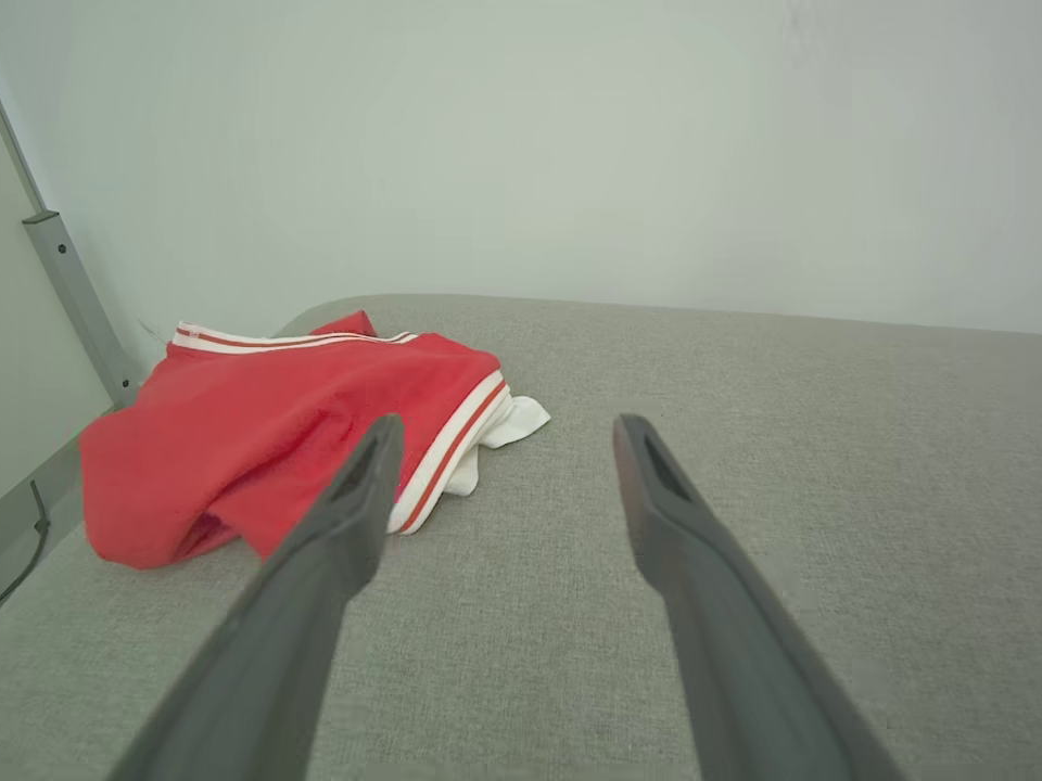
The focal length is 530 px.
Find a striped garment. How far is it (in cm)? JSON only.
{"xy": [277, 433], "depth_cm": 25.5}
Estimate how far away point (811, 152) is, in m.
0.541
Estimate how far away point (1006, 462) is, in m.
0.287
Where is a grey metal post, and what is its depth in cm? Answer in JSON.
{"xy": [75, 293], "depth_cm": 69.5}
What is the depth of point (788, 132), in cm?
53.5
